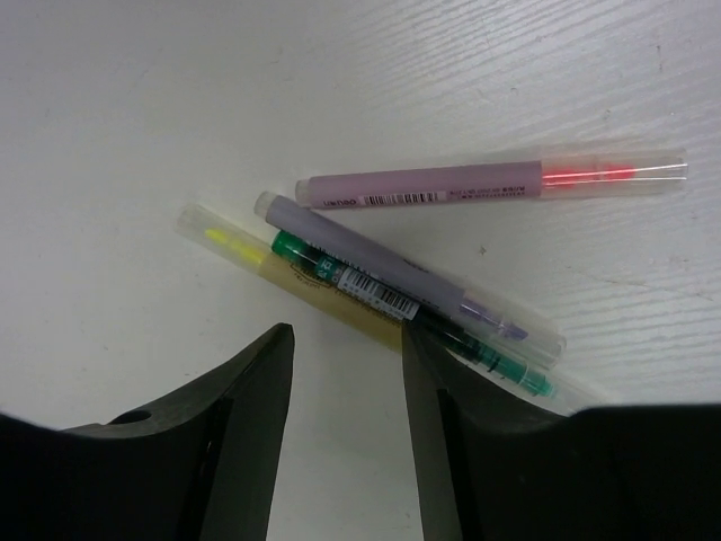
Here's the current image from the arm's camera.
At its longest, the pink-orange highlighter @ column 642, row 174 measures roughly 124 mm.
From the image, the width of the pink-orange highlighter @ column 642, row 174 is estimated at 11 mm.
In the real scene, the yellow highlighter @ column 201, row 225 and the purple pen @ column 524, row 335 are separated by 130 mm, point to point.
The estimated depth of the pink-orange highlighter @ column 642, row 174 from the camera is 133 mm.
